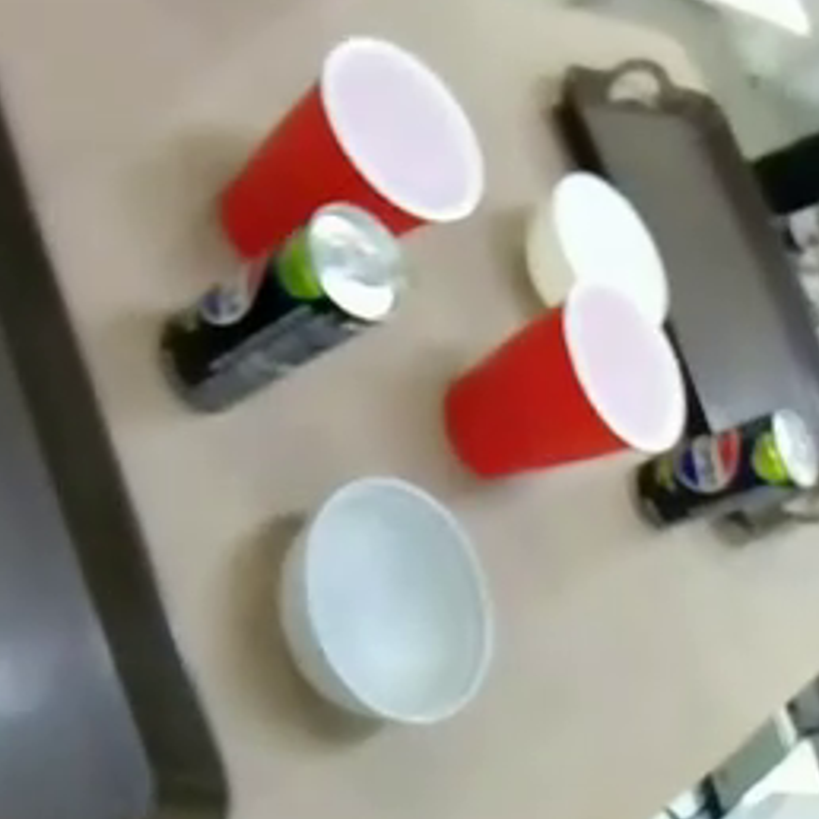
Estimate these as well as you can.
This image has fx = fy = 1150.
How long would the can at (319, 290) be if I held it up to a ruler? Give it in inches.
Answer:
4.7
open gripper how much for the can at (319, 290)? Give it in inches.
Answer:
1.9
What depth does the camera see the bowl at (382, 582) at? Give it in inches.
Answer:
21.3
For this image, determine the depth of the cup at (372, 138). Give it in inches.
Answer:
20.0
